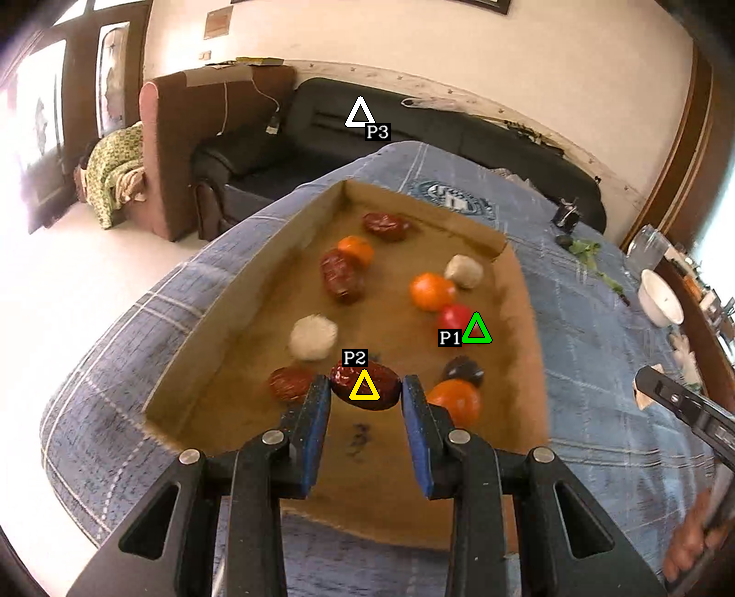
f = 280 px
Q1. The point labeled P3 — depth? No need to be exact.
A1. 119 cm.

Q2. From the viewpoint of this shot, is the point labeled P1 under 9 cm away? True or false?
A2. False.

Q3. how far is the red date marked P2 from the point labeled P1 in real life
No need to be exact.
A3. 12 cm.

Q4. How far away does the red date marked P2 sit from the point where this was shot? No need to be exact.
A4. 11 cm.

